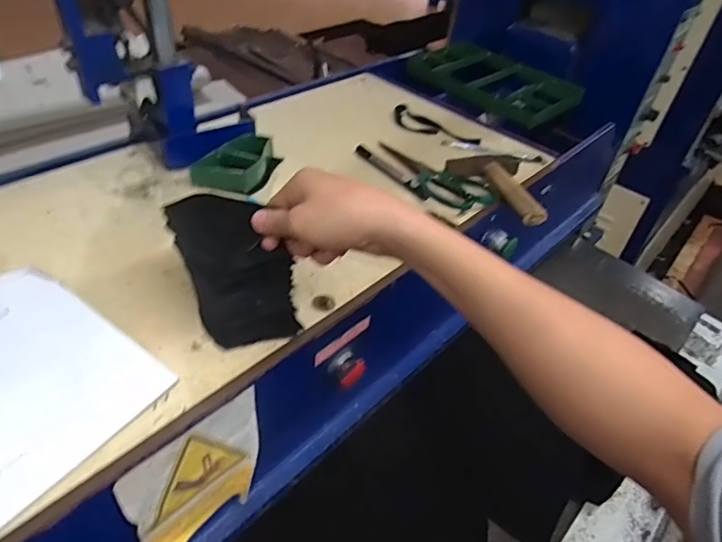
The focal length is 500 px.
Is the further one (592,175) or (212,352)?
(592,175)

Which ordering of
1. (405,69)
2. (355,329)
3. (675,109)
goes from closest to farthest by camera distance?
1. (355,329)
2. (405,69)
3. (675,109)

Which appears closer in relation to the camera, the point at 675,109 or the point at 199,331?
the point at 199,331

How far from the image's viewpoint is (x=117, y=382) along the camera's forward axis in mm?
419

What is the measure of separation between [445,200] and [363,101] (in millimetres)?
306

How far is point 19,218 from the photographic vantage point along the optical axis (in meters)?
0.566

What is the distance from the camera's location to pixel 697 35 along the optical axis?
1.303 metres

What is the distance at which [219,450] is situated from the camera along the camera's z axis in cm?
45.5

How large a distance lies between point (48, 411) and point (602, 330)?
422 millimetres

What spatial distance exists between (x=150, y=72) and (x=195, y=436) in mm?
416

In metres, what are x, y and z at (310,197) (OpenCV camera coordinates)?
(-0.038, -0.056, 0.378)

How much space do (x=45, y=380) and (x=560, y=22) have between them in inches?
44.00

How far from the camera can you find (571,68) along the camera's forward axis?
1005 millimetres

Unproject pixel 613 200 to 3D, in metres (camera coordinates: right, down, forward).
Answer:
(0.843, -0.235, 1.669)

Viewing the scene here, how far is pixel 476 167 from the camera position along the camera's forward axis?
0.724 m

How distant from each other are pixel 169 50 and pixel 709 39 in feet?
4.503

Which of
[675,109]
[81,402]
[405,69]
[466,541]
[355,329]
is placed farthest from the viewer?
[675,109]

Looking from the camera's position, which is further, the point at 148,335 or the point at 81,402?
the point at 148,335

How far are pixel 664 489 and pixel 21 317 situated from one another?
52.4cm

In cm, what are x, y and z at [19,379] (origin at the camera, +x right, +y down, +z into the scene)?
(-27.9, 8.9, 40.7)

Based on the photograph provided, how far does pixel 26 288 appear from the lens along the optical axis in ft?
1.538

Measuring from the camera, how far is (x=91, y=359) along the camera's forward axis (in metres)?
0.430

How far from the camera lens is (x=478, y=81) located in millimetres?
1137
